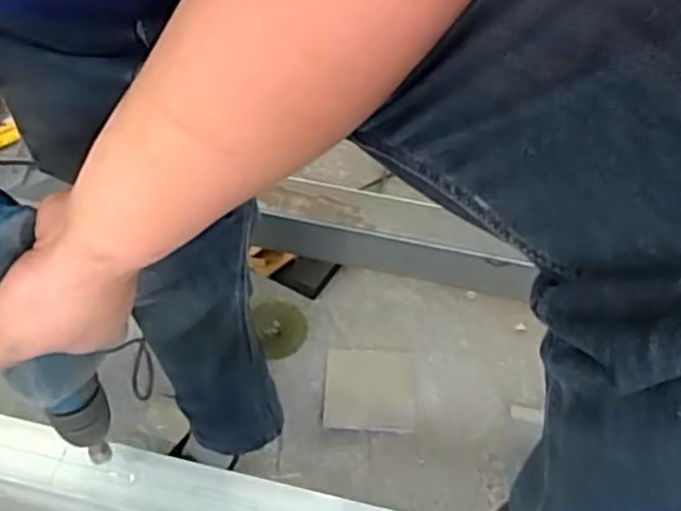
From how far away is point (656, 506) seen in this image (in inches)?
10.10

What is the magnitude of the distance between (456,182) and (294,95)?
0.231 feet

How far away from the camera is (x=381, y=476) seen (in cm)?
108.0

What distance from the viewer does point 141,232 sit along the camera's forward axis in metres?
0.313

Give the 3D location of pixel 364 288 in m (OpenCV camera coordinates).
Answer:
(0.044, 0.061, 1.325)

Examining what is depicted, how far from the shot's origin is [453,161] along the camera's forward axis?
26.7 cm

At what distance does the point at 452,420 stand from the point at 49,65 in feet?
2.938

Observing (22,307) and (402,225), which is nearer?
(22,307)

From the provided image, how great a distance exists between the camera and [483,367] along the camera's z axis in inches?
48.35

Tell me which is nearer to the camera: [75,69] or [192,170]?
[192,170]

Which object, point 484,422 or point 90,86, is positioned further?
point 484,422

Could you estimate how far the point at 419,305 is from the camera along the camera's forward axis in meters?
1.309

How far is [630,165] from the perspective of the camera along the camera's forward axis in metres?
0.187

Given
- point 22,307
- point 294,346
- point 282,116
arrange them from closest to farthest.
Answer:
point 282,116 → point 22,307 → point 294,346

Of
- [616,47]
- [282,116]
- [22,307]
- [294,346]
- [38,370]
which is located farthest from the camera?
[294,346]

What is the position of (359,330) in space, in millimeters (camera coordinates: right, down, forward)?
(33, 134, 1266)

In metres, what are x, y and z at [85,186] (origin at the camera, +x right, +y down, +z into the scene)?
(-0.120, -0.032, 0.333)

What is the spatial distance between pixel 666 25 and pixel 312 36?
0.110 metres

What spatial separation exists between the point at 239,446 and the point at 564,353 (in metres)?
0.840

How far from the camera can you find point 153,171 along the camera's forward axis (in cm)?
28.7

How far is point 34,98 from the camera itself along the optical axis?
0.468m

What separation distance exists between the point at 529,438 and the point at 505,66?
99.9cm

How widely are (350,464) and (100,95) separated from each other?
2.656 ft
